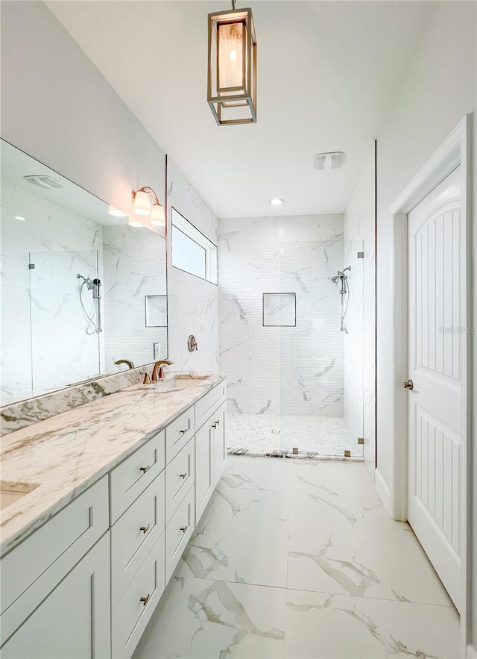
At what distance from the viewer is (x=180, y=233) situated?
11.0 feet

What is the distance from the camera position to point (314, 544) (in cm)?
199

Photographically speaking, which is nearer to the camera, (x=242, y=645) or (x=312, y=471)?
(x=242, y=645)

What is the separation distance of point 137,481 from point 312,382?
2.95 m

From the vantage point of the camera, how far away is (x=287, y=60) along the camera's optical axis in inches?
72.1

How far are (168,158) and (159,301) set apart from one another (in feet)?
4.04

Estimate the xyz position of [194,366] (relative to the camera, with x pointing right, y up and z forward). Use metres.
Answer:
(-0.45, -0.37, 3.55)

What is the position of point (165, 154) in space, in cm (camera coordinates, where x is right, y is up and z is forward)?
(-60, 143, 283)

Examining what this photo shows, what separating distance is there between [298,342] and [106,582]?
3.21m

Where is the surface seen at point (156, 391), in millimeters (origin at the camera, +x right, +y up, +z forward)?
(-493, -373, 2088)

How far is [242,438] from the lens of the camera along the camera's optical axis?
3709mm

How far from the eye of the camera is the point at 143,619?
1.27m

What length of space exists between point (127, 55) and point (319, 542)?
2.86 meters

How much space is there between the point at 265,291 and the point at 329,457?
7.05 ft

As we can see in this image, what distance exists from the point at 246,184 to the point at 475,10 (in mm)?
2459

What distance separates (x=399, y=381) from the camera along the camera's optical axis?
7.13ft

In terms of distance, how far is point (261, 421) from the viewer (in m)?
4.15

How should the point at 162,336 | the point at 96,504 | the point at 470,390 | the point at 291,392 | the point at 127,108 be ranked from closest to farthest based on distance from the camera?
the point at 96,504, the point at 470,390, the point at 127,108, the point at 162,336, the point at 291,392

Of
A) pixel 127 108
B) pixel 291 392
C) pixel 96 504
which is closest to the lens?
pixel 96 504

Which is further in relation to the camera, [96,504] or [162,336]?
[162,336]

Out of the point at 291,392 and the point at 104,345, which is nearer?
the point at 104,345

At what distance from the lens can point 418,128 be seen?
176cm

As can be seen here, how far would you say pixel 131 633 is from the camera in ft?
3.85
